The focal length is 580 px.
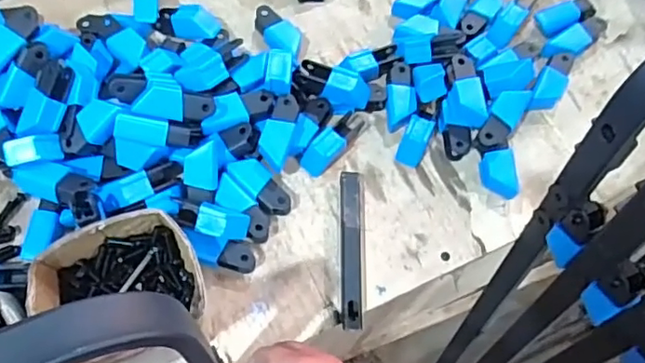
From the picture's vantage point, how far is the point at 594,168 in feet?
1.703

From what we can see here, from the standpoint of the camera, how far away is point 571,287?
0.598m

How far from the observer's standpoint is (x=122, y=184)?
0.605 m

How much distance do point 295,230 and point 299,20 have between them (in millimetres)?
309

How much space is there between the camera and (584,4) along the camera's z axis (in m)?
0.819

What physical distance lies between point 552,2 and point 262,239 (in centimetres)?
55.6

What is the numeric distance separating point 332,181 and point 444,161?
0.142 meters

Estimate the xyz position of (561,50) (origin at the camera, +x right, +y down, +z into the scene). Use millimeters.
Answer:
(313, -171, 792)

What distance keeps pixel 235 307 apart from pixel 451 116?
1.122 ft

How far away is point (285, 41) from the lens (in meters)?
0.741

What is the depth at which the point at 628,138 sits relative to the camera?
48.0 centimetres

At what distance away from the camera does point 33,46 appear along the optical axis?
647 mm

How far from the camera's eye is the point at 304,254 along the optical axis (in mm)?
650

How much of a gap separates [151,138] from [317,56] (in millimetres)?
263

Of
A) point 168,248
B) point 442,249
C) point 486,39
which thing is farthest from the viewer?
point 486,39

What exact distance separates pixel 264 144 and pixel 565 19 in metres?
0.461

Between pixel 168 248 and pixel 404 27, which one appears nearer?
pixel 168 248

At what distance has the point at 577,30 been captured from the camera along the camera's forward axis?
80.7 cm

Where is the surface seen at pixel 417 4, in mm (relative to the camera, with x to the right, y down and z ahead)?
(124, -234, 790)

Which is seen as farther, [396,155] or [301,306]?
[396,155]

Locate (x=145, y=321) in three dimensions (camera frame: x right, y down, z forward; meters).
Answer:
(-0.108, 0.085, 0.341)

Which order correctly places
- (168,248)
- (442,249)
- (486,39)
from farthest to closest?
(486,39)
(442,249)
(168,248)

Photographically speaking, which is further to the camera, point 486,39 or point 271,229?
point 486,39
